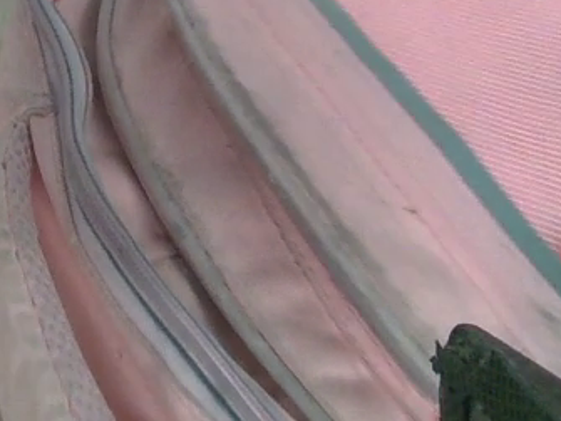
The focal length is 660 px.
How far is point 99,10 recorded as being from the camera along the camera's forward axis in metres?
0.198

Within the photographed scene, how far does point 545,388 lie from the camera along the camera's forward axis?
74 millimetres

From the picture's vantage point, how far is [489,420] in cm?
8.2

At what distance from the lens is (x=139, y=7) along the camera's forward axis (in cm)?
19.8
